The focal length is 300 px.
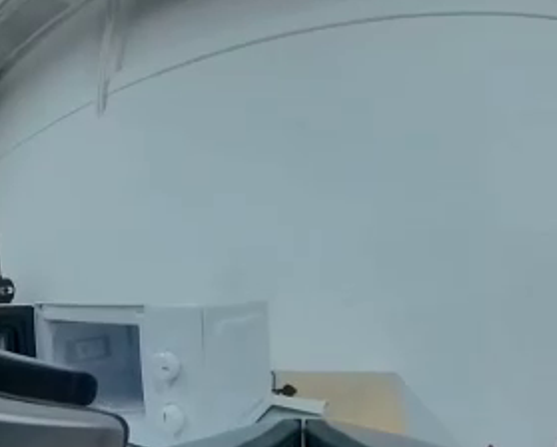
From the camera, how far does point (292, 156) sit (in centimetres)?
112.9

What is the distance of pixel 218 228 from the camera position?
116.3 cm

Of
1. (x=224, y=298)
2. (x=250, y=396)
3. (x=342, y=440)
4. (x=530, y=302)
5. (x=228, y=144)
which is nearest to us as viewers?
(x=342, y=440)

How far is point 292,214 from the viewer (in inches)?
42.43

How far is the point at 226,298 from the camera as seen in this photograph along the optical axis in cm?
109.1

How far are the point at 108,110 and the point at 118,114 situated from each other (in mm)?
104

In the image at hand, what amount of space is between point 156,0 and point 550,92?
213.7 cm

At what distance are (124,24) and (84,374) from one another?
223.9 centimetres

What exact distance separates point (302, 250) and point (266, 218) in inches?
7.19

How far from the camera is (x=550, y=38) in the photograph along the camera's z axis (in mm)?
900

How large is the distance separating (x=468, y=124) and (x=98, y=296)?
1704 mm

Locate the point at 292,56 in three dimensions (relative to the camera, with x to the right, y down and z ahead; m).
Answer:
(0.049, -0.714, 1.235)

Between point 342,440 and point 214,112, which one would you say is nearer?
point 342,440

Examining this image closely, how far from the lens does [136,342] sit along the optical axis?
29.27 inches

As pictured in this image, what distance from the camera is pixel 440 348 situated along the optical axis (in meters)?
0.812

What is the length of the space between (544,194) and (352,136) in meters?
0.703

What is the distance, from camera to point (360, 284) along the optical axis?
3.106 ft

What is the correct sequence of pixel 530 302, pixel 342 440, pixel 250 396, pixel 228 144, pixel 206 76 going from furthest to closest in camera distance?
pixel 206 76 > pixel 228 144 > pixel 530 302 > pixel 250 396 > pixel 342 440

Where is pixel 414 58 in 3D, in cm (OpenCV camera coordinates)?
(51.3, -66.2, 106.3)

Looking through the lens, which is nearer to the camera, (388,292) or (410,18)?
(388,292)

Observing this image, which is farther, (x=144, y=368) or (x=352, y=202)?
(x=352, y=202)

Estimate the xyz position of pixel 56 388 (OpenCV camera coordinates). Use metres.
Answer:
(-0.155, 0.106, 0.165)

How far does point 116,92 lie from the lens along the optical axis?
1.556m
